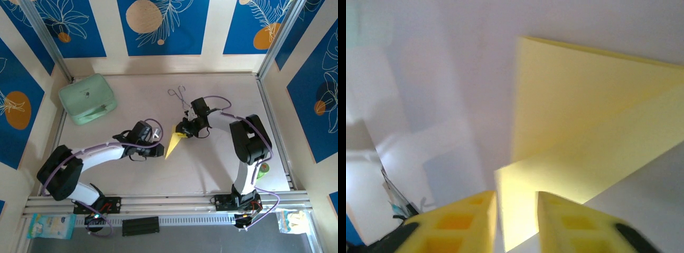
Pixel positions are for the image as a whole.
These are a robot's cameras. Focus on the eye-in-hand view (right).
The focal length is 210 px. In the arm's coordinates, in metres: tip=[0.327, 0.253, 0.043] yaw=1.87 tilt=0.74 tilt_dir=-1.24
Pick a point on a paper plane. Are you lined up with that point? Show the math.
Paper plane: pixel (578, 122)
Where the gripper would land if it went straight down: (558, 165)
Gap right in the picture ≈ 0.007 m
Gap up in the picture ≈ 0.030 m
Picture right, in the arm's axes = (cos(yaw), sin(yaw)) = (cos(1.87), sin(1.87)) = (-0.295, 0.956)
Picture up, in the arm's axes = (-sin(yaw), cos(yaw)) = (-0.956, -0.295)
Move = gap right × picture right + gap up × picture up = 0.007 × (-0.295, 0.956) + 0.030 × (-0.956, -0.295) = (-0.031, -0.002) m
New position = tip + move = (0.327, 0.253) + (-0.031, -0.002) = (0.296, 0.251) m
Distance to move = √((-0.031)² + (-0.002)²) = 0.031 m
Lined up (within 0.02 m)? 0.031 ≥ 0.02, so no
